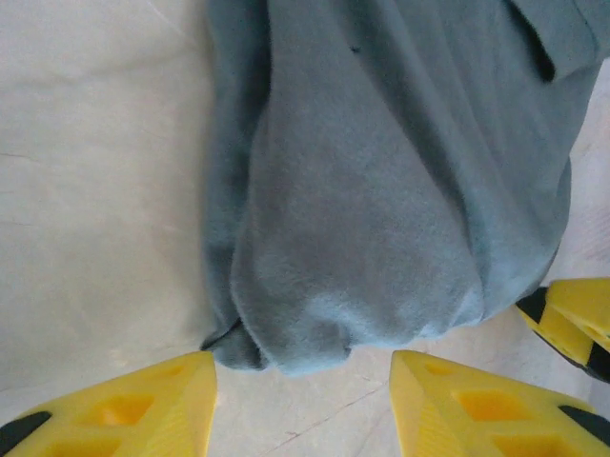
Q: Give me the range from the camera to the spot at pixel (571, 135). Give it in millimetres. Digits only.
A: 215
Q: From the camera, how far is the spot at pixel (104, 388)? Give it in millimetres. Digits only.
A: 71
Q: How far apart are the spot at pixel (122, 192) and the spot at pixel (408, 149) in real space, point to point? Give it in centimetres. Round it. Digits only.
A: 9
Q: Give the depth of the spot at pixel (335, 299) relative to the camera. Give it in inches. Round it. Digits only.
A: 4
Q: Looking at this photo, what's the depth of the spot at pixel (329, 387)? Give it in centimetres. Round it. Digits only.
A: 17
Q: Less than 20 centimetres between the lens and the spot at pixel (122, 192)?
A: Yep
